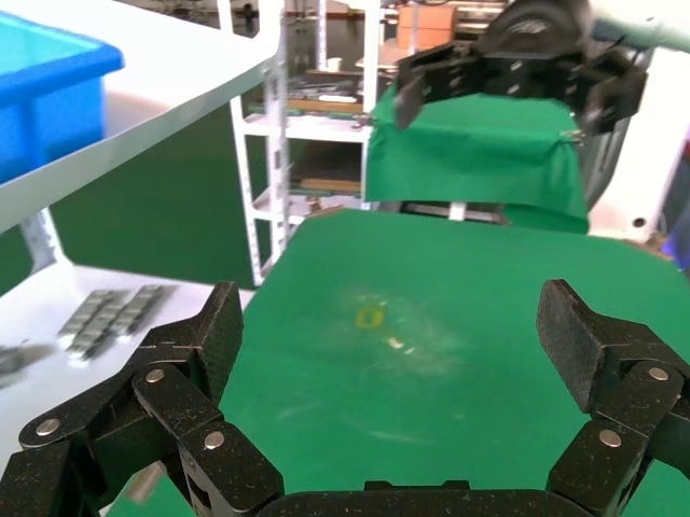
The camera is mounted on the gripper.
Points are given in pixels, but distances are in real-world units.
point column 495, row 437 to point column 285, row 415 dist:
20.7 cm.
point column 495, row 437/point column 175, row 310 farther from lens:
Point column 175, row 310.
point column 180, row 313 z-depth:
77.8 cm.
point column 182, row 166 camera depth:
312.9 cm.
